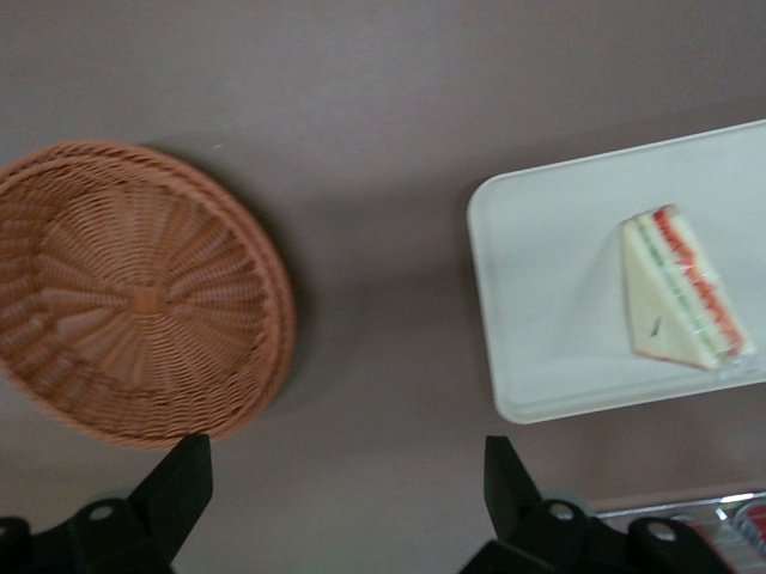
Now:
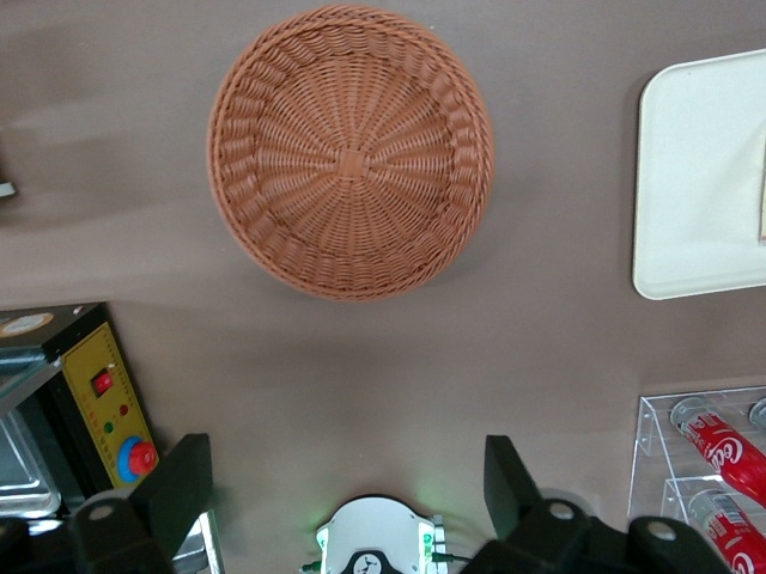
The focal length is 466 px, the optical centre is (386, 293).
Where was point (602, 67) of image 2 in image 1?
[419, 179]
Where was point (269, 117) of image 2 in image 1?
[48, 253]
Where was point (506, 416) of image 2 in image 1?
[384, 547]
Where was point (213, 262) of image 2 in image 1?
[21, 403]
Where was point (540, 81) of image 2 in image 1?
[350, 198]
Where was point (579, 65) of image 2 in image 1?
[392, 178]
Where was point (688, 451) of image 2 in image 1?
out of view
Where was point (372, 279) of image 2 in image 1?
[189, 422]
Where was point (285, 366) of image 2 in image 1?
hidden
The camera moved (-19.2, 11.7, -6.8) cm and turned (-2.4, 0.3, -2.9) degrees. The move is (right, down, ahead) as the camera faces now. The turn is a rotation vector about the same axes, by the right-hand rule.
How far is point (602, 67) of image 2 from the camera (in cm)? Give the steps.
Match in image 1: (419, 179)
Lens distortion: small
Corrected for the turn = (419, 179) rotated by (2.4, -0.3, 2.9) degrees = (423, 160)
Shift in x = 423 - 602 = -179 px
Pixels from centre = 423 - 386 = 37 px
Depth = (focal length * move right - pixels from centre * move ahead) / shift = (466 * (-19.2) - 37 * (-6.8)) / (-179) = (-8947.2 - (-251.6)) / (-179) = -8695.6 / (-179) = 48.6 cm
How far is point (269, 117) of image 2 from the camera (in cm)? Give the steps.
Match in image 1: (48, 253)
Lens distortion: small
Corrected for the turn = (48, 253) rotated by (2.4, -0.3, 2.9) degrees = (45, 216)
Shift in x = 45 - 269 = -224 px
Pixels from centre = 45 - 386 = -341 px
Depth = (focal length * move right - pixels from centre * move ahead) / shift = (466 * (-19.2) - (-341) * (-6.8)) / (-224) = (-8947.2 - 2318.8) / (-224) = -11266 / (-224) = 50.3 cm
